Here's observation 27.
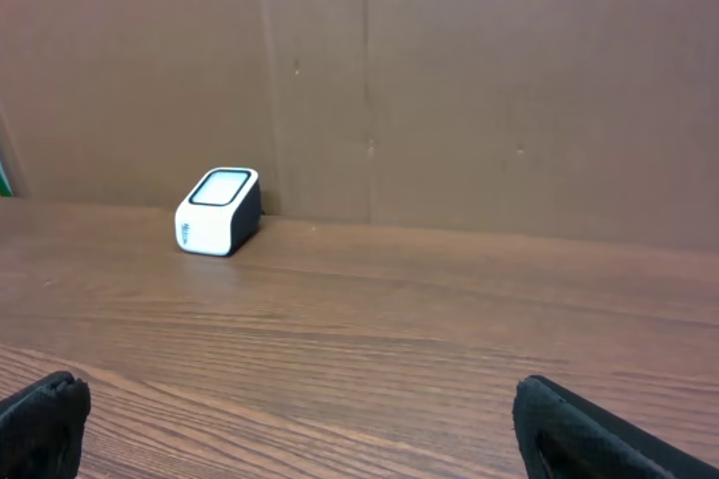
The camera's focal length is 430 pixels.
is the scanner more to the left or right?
Left
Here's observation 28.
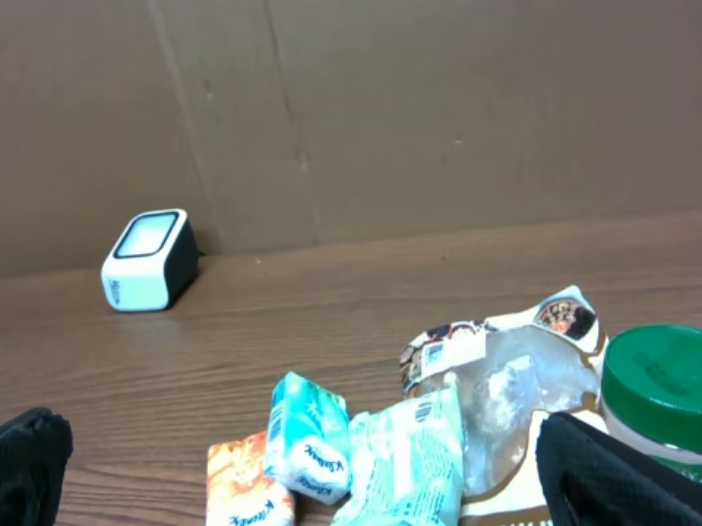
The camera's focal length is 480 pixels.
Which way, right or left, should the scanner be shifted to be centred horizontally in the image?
Right
